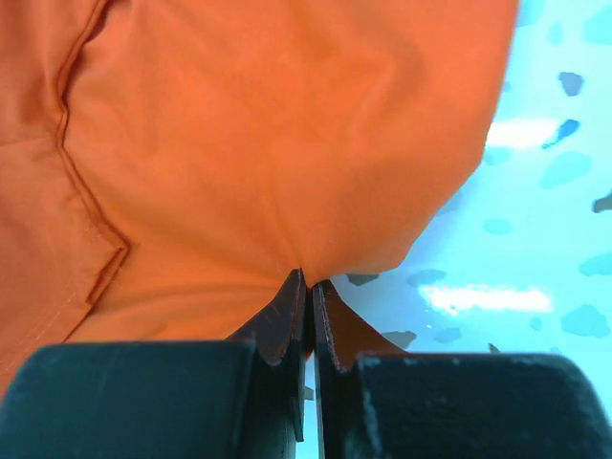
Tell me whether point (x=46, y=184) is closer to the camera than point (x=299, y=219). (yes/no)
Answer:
no
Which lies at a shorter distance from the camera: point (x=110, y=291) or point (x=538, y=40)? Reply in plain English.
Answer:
Looks like point (x=538, y=40).
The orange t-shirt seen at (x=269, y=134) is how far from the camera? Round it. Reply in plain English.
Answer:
Depth: 17 centimetres.
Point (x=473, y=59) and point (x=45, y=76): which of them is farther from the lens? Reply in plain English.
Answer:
The more distant is point (x=45, y=76).
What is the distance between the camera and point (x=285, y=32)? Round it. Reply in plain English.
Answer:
Close to 16 centimetres.
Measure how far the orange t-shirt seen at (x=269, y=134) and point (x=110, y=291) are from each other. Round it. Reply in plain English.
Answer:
Roughly 11 centimetres in a straight line.
